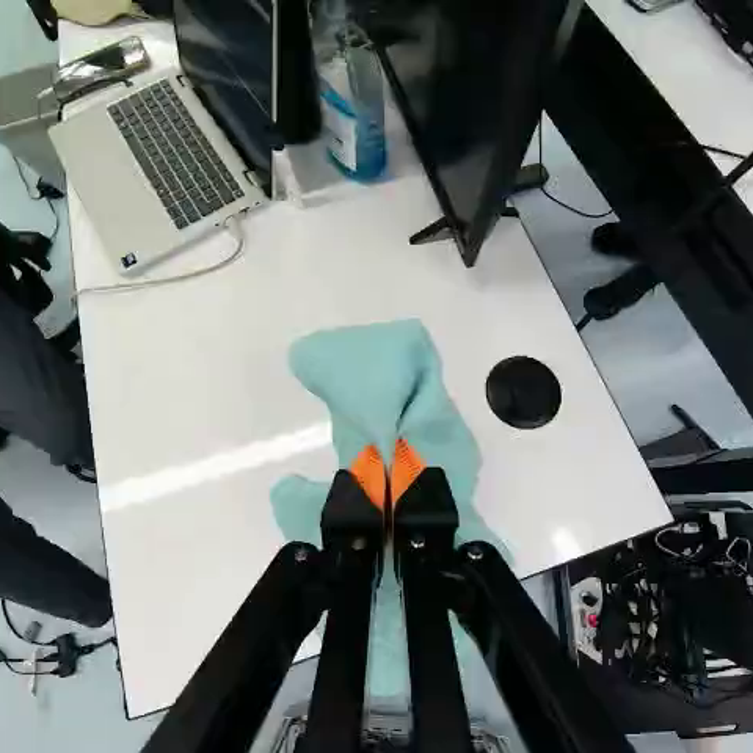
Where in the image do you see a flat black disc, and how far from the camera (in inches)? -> x=521, y=392, 17.6 inches
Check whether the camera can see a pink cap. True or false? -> False
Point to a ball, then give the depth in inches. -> I'd need a view that shows the ball, and this one doesn't.
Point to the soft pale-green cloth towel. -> x=371, y=369
